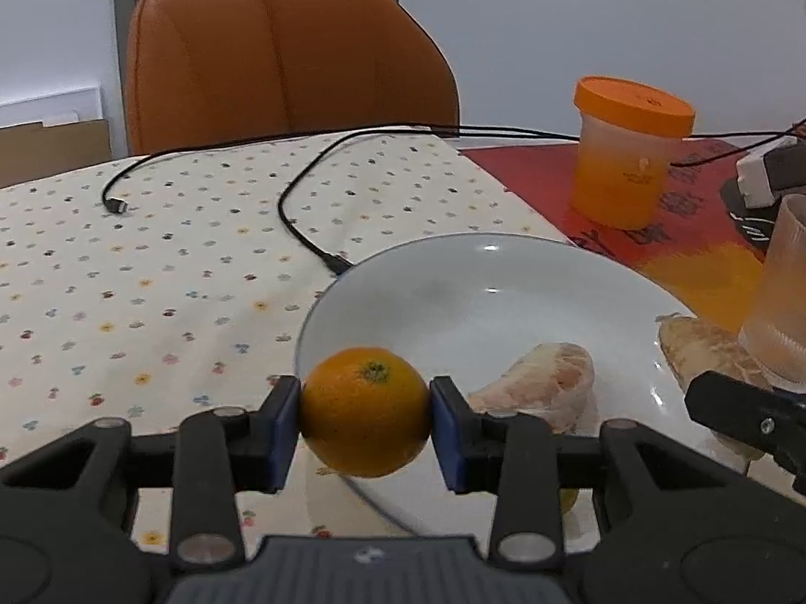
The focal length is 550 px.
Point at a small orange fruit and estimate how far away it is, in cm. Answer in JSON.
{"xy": [363, 403], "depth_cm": 12.5}
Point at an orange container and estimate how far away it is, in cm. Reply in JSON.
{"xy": [632, 125], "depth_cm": 35.7}
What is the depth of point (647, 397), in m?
0.240
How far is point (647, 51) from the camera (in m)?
0.814
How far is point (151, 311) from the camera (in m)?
0.290
